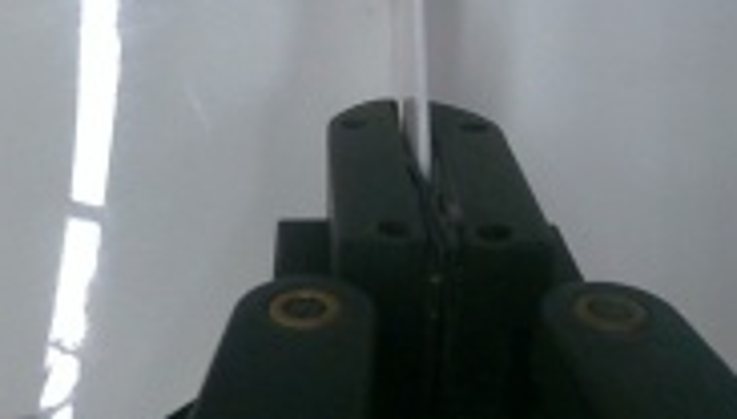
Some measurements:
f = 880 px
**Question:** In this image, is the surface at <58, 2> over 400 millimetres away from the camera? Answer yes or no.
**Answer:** no

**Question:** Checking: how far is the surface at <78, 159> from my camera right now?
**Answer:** approximately 191 millimetres

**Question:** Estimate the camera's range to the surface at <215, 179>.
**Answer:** approximately 189 millimetres

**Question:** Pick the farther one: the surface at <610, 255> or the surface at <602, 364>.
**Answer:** the surface at <610, 255>

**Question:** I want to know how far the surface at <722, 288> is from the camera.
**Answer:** approximately 185 millimetres

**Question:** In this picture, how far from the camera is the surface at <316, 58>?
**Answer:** approximately 189 millimetres

